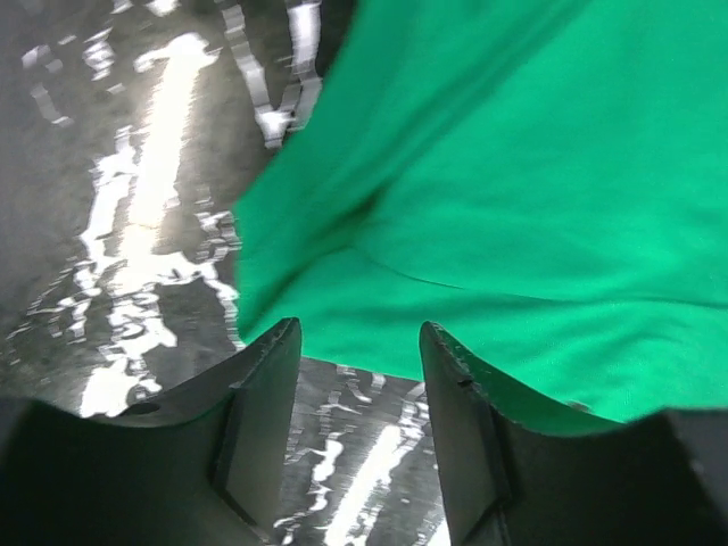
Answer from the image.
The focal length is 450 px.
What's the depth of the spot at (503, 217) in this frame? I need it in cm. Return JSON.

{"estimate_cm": 17.9}

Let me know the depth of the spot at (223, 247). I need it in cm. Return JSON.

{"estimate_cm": 17.1}

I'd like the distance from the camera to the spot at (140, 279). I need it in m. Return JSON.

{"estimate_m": 0.171}

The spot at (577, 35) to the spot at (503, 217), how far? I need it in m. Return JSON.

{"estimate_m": 0.069}

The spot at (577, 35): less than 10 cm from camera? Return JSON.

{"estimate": false}

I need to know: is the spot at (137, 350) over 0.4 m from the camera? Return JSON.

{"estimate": false}

